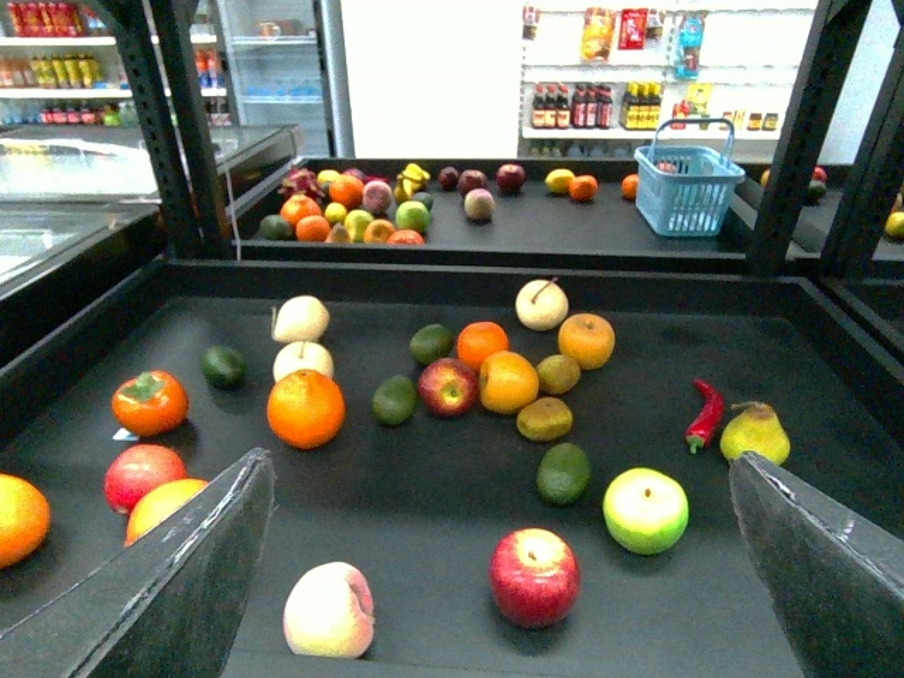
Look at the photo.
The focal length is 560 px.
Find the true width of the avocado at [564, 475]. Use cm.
It's about 5.5 cm across.
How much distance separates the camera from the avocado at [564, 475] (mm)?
Close to 619 mm.
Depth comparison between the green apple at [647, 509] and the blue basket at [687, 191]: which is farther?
The blue basket is farther.
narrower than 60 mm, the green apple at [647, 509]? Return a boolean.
False
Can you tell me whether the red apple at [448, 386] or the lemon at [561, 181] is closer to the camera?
That would be the red apple.
